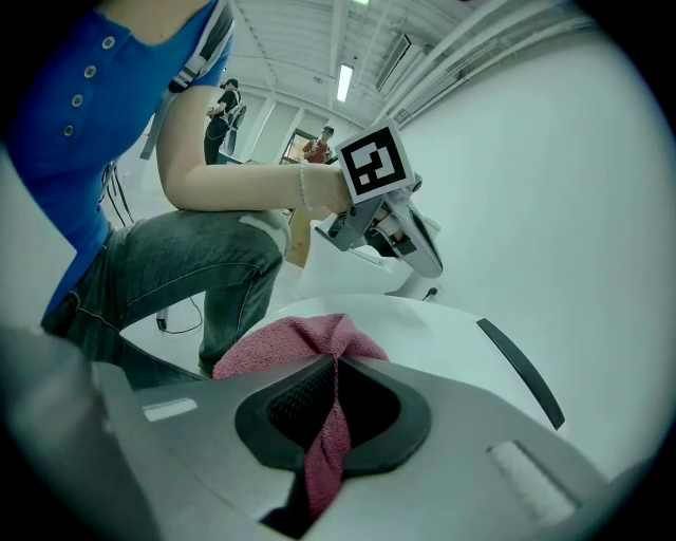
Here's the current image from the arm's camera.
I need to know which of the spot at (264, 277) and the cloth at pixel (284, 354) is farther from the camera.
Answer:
the spot at (264, 277)
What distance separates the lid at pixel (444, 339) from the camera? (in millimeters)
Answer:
214 millimeters
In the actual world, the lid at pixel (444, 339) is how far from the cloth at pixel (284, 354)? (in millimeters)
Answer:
237 millimeters
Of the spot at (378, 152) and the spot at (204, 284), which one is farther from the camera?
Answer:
the spot at (204, 284)
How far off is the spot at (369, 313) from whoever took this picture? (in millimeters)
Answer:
214 millimeters
